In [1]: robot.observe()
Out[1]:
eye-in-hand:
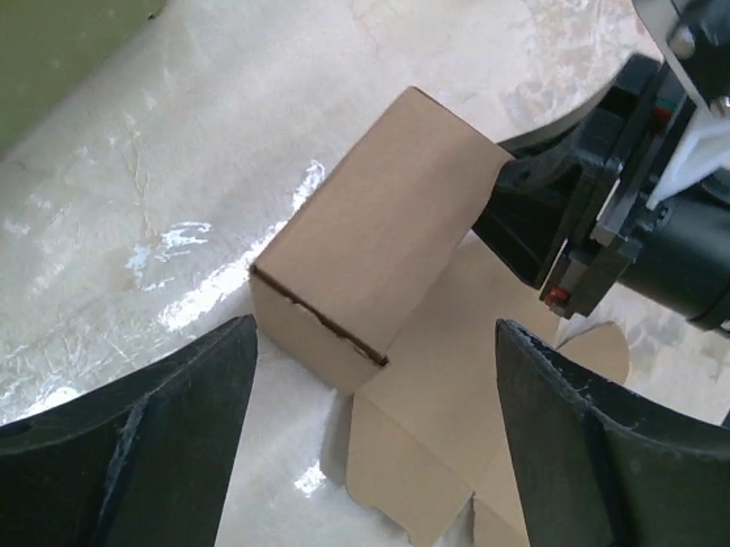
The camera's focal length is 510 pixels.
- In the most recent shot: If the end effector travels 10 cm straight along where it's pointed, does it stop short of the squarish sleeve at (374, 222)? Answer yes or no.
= no
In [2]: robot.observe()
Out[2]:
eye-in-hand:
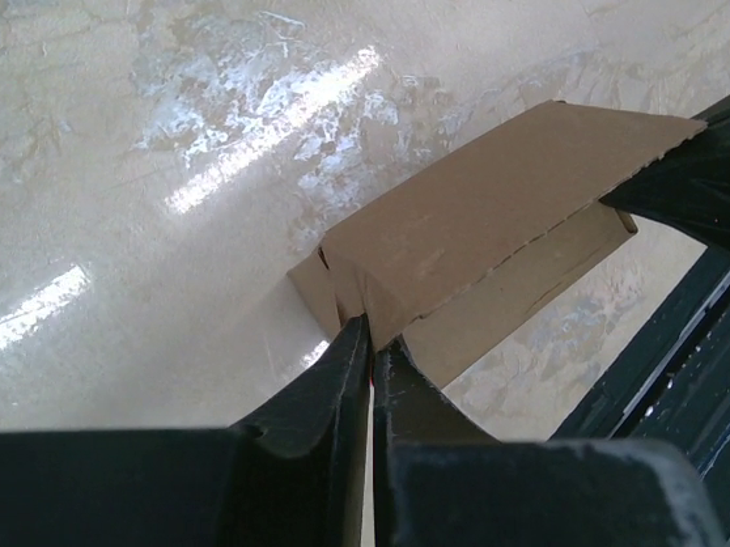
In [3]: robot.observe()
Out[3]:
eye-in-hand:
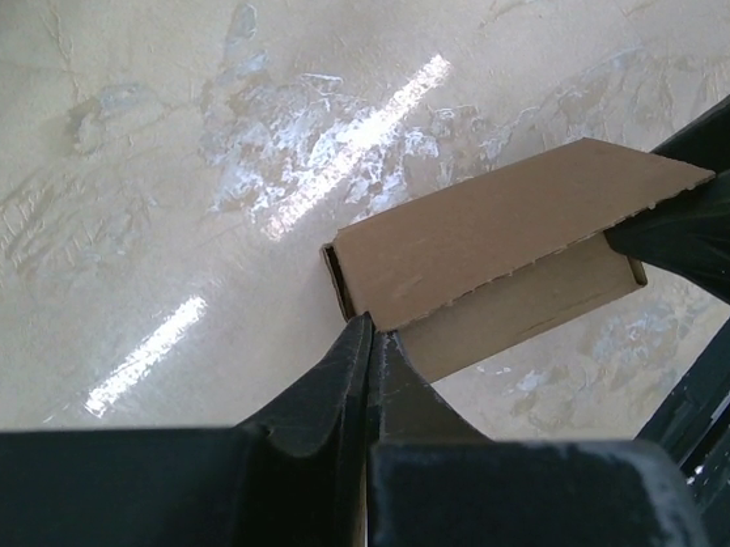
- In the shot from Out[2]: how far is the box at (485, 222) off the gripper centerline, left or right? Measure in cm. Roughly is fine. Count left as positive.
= -3
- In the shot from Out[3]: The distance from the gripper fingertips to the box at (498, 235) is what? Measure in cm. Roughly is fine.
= 5
